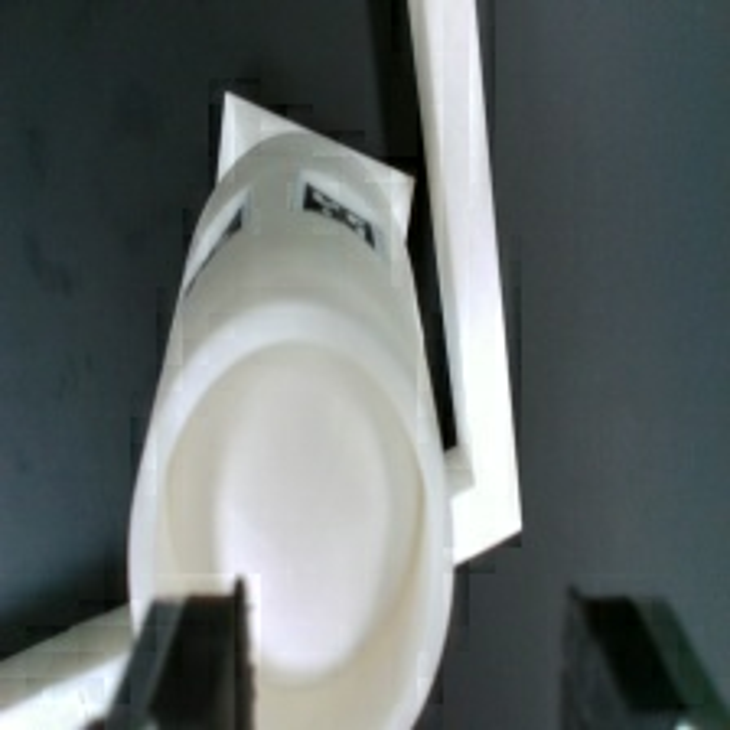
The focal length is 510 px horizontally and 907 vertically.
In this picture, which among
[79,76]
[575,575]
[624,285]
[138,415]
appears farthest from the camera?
[575,575]

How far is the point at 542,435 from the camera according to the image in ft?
0.881

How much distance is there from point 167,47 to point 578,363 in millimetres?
212

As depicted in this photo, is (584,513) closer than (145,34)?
No

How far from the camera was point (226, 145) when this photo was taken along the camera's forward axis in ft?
0.733

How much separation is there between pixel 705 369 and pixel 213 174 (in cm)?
25.7

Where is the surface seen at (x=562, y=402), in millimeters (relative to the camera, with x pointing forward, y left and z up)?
(267, -99, -13)

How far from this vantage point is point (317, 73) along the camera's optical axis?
229 millimetres

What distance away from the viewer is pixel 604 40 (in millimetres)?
242

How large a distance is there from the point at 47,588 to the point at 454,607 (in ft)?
0.668

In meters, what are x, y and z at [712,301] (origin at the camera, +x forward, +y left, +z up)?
(0.270, -0.178, 0.017)

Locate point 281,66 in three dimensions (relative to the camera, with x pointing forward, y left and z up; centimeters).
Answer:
(22.7, 3.9, 7.2)

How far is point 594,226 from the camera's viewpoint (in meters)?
0.255

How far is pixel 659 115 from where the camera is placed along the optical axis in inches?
9.88

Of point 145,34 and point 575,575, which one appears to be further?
point 575,575

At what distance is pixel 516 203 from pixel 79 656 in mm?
235

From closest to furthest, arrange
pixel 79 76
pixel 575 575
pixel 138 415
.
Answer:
pixel 79 76 < pixel 138 415 < pixel 575 575

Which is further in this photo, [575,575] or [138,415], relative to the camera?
[575,575]

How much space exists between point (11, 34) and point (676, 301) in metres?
0.317

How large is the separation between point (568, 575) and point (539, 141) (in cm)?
13.3

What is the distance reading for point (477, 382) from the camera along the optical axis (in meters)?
0.226

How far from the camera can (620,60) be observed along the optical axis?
24.4 centimetres

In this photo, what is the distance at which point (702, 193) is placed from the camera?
26.0 cm
